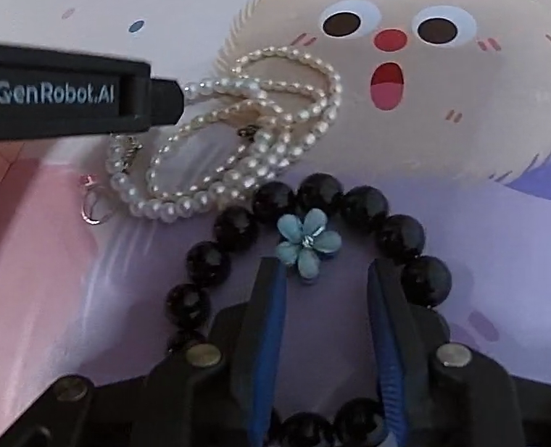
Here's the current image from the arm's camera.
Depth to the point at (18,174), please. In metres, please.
0.211 metres
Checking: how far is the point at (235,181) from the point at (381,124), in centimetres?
5.9 centimetres
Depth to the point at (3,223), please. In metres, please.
0.198 metres
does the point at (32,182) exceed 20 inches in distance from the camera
no
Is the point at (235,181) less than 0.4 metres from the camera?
yes
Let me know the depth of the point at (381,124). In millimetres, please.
160 millimetres
